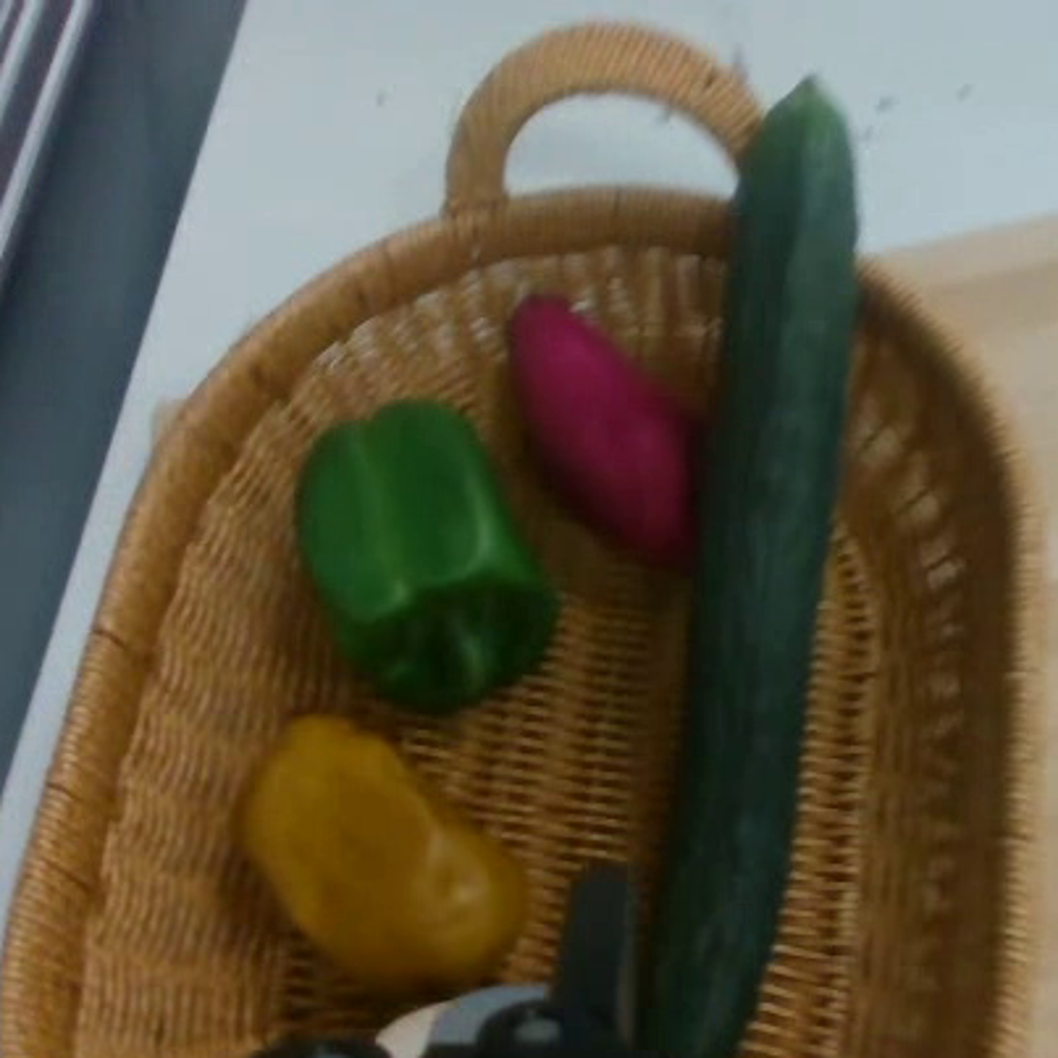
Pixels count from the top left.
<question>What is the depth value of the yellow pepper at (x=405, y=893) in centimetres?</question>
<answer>42.4</answer>
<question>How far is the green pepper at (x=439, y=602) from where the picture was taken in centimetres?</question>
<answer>45.0</answer>
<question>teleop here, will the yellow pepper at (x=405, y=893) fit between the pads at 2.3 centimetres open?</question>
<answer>No</answer>
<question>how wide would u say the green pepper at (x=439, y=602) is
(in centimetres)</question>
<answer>5.8</answer>
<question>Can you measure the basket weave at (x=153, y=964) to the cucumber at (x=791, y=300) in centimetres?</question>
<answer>25.8</answer>
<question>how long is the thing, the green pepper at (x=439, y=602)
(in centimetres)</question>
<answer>9.0</answer>
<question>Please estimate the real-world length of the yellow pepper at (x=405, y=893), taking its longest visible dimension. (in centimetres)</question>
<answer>8.5</answer>
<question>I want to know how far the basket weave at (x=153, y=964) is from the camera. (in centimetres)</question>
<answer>45.2</answer>
